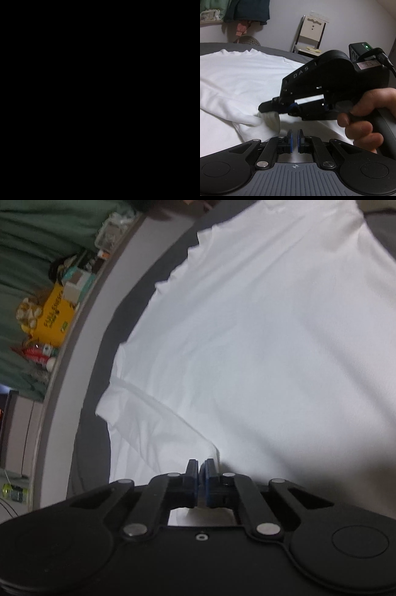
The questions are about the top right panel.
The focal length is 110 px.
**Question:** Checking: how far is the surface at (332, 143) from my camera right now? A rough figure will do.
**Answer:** Approximately 9cm.

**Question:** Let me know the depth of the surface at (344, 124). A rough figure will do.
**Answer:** Approximately 13cm.

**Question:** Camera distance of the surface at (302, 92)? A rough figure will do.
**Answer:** Approximately 15cm.

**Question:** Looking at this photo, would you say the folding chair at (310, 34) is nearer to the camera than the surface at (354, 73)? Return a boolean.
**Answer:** False

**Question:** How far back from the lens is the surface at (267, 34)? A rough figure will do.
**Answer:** Approximately 150cm.

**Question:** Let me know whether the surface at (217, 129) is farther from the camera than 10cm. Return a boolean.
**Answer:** True

